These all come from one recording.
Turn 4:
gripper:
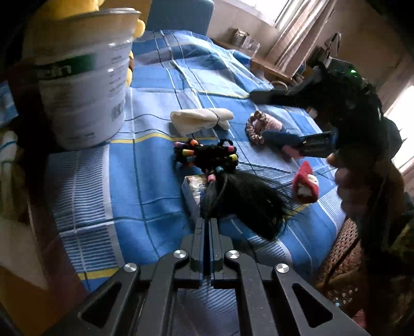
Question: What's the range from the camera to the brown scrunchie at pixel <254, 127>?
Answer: ~28.9 centimetres

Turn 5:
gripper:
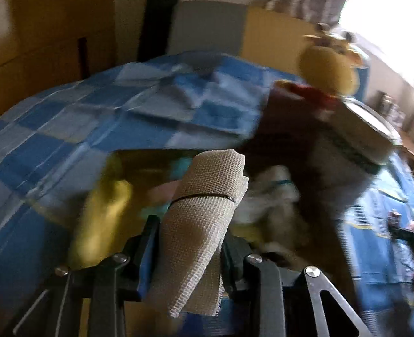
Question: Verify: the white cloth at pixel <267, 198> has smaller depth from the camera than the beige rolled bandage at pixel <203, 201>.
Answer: no

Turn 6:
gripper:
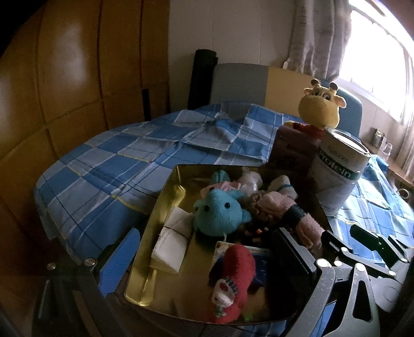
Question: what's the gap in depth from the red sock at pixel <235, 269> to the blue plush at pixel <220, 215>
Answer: ~7.0 centimetres

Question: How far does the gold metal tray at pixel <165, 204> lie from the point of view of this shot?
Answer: ~27.8 centimetres

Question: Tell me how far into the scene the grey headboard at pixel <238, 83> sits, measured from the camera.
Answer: ~89.6 centimetres

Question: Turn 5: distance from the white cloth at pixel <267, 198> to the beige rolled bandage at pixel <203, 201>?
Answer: ~14.2 centimetres

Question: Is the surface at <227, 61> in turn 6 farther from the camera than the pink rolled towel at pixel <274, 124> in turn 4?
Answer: yes

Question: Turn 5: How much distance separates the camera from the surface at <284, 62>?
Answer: ~80.6 centimetres

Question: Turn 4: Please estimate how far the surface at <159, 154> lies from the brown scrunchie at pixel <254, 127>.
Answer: ~19.4 centimetres

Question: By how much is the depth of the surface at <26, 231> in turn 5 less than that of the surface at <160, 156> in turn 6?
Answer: 28.7 centimetres

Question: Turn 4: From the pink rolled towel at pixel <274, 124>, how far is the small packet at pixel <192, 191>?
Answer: ~23.3 centimetres

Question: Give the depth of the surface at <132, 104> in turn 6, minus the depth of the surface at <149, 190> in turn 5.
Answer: 69.2 centimetres

